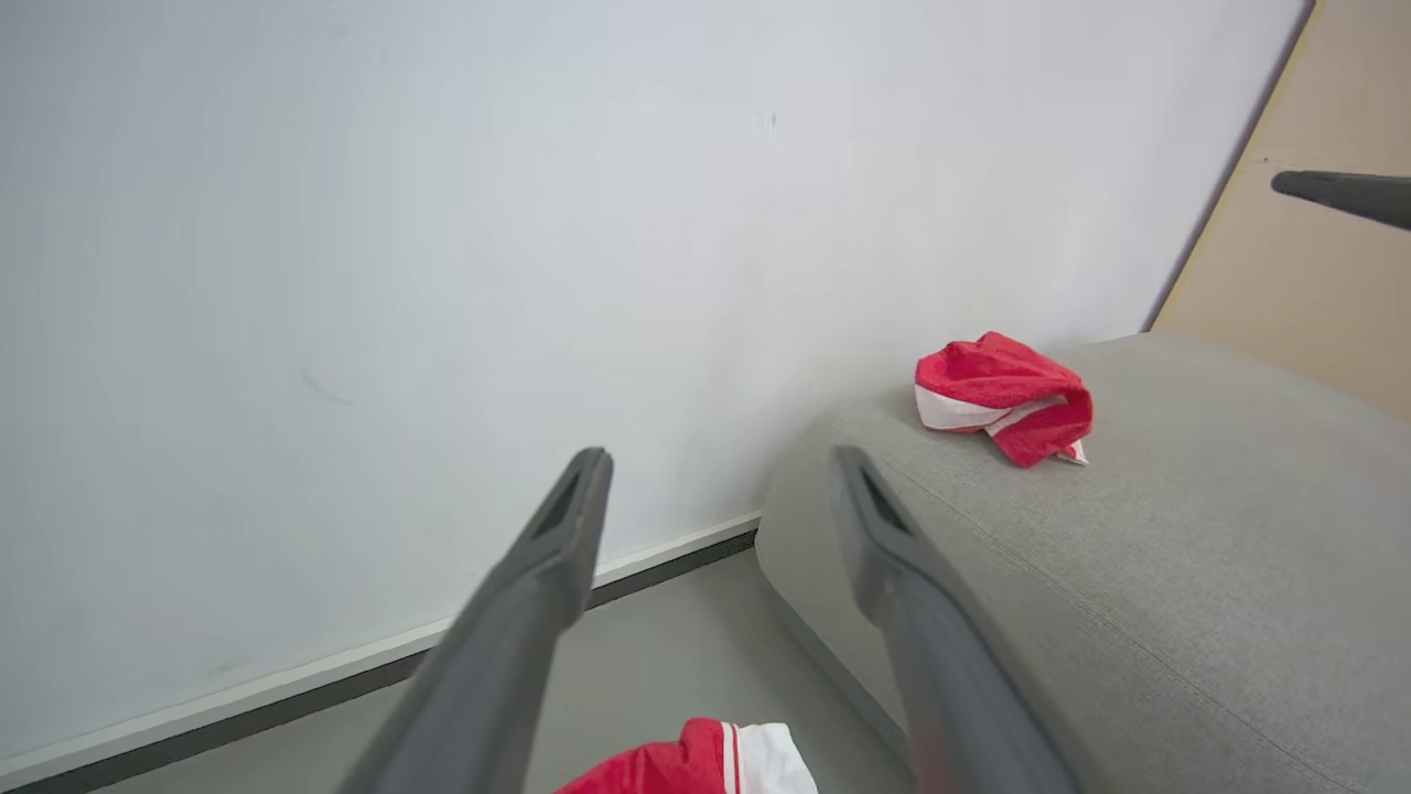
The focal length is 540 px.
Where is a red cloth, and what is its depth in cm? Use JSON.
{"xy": [992, 373], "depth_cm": 55.0}
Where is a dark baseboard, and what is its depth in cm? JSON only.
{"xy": [144, 759], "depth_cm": 47.9}
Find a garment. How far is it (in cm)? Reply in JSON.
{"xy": [732, 759], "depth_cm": 42.8}
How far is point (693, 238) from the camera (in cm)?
55.8
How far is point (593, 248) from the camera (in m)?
0.505
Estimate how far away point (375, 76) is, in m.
0.358
